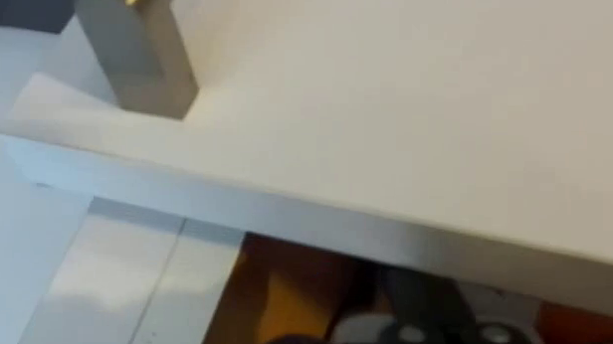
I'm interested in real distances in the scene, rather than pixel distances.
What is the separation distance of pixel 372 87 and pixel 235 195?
39mm

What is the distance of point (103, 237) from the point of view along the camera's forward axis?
0.627 feet

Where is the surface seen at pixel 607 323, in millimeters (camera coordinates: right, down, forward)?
(63, 32, 155)

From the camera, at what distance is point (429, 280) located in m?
0.152

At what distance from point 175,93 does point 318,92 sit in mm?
32

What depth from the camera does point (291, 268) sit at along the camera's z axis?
0.207m

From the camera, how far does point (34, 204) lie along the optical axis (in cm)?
58.3

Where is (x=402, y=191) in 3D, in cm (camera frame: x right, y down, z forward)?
(1.9, 0.4, 14.8)

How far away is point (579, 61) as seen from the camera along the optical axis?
0.160 m

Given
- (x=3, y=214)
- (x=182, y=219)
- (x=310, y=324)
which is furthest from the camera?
(x=3, y=214)

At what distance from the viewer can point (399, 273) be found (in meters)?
0.155

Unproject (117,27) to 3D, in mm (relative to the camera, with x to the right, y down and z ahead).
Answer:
(-37, -28, 143)

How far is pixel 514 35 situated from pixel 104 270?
11.5cm

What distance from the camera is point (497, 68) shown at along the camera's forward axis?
0.162m

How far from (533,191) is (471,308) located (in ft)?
0.087

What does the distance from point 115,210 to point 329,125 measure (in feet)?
0.227

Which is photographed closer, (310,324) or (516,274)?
(516,274)

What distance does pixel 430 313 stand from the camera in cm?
13.7

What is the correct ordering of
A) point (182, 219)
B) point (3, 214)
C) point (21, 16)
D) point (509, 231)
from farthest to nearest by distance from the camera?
point (21, 16) → point (3, 214) → point (182, 219) → point (509, 231)

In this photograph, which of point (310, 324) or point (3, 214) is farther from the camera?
point (3, 214)

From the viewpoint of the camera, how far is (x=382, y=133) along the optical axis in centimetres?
15.7

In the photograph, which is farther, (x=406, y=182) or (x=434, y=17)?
(x=434, y=17)

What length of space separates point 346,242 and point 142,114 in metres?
0.055
